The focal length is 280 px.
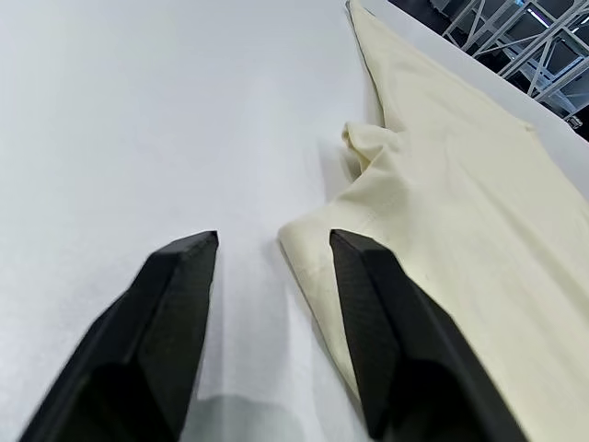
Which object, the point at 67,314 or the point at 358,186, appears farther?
the point at 358,186

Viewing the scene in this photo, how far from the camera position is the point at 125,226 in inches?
4.03

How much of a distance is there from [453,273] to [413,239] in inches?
1.23

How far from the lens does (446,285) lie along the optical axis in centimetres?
14.8

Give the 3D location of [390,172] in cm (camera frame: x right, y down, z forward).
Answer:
(4.8, -3.2, 14.2)

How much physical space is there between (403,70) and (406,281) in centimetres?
32.0

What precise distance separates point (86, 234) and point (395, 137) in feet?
0.520

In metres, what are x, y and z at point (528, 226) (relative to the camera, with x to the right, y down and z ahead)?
(0.199, -0.008, 0.238)

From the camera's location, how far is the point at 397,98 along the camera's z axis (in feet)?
0.845

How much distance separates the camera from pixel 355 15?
33.4cm

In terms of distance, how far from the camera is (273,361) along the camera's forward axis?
0.097m

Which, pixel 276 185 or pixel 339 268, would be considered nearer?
pixel 339 268

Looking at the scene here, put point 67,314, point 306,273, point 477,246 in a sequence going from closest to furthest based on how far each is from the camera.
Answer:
1. point 67,314
2. point 306,273
3. point 477,246

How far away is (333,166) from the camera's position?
0.171 metres

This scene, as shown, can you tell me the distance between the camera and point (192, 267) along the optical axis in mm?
75

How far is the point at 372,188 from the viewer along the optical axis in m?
0.142

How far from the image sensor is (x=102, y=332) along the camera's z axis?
0.058 meters

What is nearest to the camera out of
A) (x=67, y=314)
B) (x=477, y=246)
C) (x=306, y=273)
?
(x=67, y=314)

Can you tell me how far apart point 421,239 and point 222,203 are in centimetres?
10.5

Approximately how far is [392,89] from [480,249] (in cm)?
17.1

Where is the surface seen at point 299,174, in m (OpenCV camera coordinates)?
(0.002, -0.034, 0.155)

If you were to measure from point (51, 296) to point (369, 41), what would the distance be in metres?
0.351

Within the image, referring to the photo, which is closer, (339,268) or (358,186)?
(339,268)
